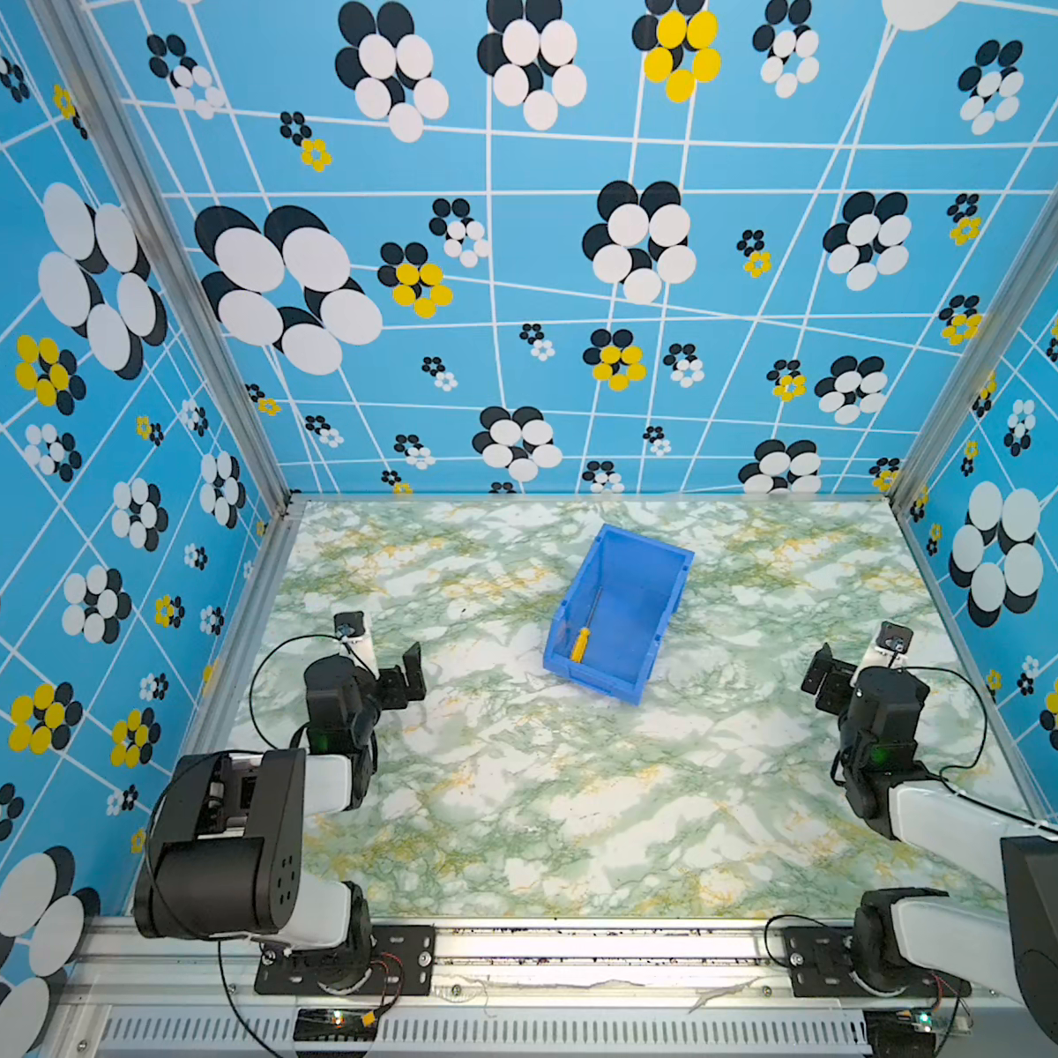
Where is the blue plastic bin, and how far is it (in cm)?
(626, 590), 108.4 cm
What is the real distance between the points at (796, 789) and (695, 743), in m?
0.144
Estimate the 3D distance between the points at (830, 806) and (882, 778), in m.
0.230
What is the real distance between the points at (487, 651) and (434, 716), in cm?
13.1
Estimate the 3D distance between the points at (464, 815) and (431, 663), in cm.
23.8
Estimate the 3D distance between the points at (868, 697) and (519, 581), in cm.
57.8
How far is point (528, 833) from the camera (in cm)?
84.6
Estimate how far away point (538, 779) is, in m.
0.890
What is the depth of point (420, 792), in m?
0.879
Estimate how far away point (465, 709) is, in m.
0.958
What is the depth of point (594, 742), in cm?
92.4
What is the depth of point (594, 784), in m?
0.886
